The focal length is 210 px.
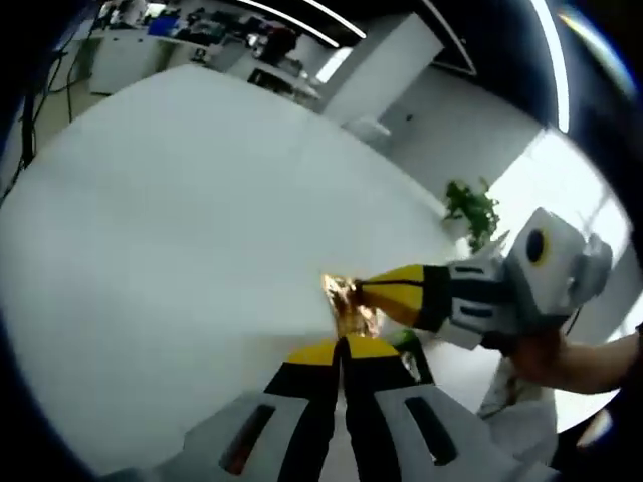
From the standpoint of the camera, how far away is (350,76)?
206.6 cm

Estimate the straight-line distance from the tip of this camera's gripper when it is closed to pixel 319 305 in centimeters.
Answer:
8.1

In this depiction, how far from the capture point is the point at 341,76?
2200mm

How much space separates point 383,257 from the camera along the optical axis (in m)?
0.347

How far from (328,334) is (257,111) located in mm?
551

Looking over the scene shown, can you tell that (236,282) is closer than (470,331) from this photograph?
No

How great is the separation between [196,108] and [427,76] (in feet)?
12.948

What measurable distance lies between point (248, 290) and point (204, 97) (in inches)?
19.04

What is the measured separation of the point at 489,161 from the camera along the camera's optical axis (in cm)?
191.5

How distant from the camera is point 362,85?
217.9 centimetres

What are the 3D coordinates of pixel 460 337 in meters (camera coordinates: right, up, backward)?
(0.090, -0.066, -0.111)

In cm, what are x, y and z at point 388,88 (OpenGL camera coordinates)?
(83.4, 203.7, -227.1)

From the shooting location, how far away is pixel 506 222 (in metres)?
1.730

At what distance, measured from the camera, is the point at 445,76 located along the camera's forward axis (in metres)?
2.326

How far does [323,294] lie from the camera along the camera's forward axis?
0.217 meters

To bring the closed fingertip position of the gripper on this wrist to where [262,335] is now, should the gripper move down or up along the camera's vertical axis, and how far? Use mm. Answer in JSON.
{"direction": "down", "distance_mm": 24}

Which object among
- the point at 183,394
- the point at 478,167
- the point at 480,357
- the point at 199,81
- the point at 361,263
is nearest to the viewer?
the point at 183,394

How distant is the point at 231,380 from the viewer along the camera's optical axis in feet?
0.366

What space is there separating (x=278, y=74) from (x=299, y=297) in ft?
8.395

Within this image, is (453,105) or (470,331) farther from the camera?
(453,105)

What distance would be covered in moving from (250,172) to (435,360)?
15.27 inches

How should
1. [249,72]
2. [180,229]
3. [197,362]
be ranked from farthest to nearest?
[249,72] → [180,229] → [197,362]

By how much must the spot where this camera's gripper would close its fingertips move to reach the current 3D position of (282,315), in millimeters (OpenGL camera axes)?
(-35, -15, -49)

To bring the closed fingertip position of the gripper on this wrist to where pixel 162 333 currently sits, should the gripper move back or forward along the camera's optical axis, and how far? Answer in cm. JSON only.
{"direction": "back", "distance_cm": 2.3}

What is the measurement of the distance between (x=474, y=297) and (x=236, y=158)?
0.335 m

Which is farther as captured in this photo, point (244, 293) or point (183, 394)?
point (244, 293)

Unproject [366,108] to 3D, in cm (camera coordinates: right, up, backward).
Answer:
(54.0, 178.0, -248.3)
